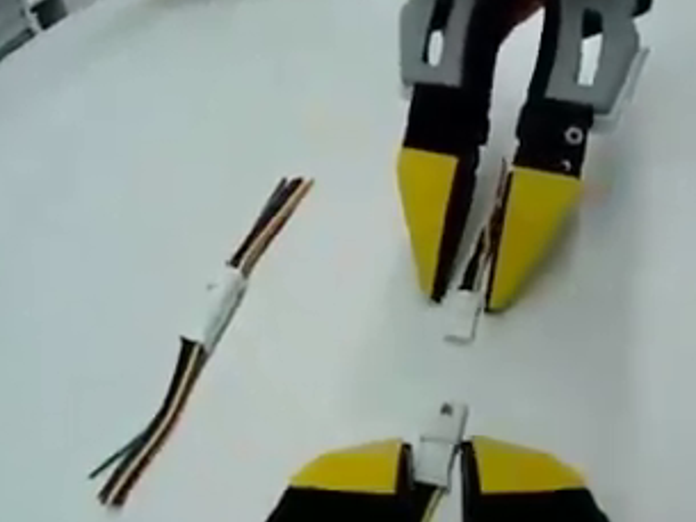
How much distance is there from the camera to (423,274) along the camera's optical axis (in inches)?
6.21

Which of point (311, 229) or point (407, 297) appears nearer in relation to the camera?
point (407, 297)

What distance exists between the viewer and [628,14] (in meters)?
0.118

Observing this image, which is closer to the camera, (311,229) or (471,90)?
(471,90)

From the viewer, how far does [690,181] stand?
0.564ft

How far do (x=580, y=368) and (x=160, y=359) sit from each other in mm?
144

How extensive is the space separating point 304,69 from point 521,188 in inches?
8.85

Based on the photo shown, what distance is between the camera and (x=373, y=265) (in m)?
0.178

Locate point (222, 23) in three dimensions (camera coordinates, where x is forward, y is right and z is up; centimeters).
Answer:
(44.6, -14.0, 23.8)

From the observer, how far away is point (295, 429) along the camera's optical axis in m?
0.140

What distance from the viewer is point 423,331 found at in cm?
15.4

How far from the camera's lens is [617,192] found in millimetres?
177

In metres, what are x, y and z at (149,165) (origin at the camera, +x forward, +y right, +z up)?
(0.266, -0.120, 0.053)

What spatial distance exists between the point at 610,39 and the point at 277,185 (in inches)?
6.17

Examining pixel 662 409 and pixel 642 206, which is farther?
pixel 642 206

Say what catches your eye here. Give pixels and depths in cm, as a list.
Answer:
- small white JST connector [443,431]: 12.6 cm

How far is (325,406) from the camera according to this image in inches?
5.65
